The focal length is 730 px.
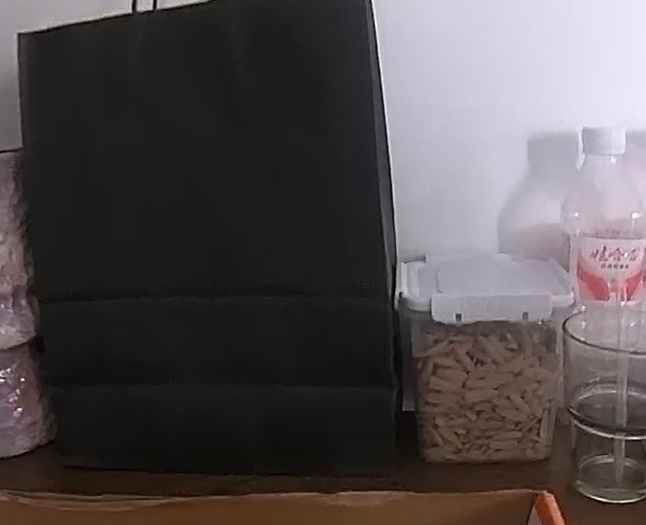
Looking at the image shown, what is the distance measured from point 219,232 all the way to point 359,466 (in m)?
0.187

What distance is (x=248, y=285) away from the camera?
1.579 ft

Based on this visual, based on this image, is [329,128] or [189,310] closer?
[329,128]

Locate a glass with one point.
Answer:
(622,410)

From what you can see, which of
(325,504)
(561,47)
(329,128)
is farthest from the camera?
(561,47)

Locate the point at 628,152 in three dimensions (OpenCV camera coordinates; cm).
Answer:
(22.6, -8.8, 50.3)

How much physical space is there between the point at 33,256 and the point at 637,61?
18.90 inches

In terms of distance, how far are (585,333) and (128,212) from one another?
326 millimetres

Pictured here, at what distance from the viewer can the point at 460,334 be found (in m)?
0.468

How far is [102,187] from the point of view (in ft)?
1.599

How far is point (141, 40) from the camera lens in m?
0.471

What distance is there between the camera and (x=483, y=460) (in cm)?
49.1

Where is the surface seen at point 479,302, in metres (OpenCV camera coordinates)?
(0.100, 0.024, 0.458)

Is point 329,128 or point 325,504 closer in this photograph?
point 325,504

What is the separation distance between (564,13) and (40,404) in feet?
1.718

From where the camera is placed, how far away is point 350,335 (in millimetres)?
472

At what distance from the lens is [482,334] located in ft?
1.530

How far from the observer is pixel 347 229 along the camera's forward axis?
457 millimetres
